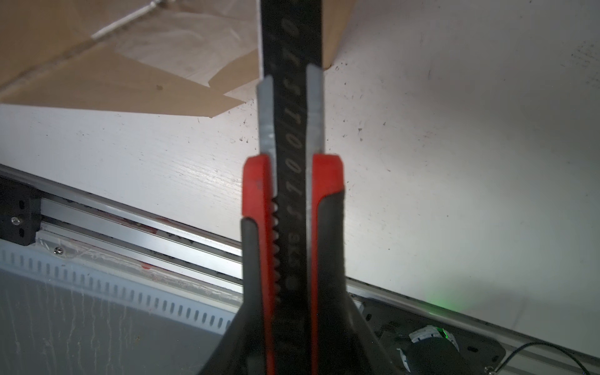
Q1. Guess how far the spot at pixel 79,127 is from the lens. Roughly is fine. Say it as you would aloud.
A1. Two hundred twenty-nine millimetres.

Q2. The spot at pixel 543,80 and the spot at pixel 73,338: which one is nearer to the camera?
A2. The spot at pixel 543,80.

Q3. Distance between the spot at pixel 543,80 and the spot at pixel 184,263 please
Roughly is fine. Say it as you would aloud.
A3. Four hundred thirty-four millimetres.

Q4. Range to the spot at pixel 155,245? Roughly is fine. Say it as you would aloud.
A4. Two hundred sixty-two millimetres.

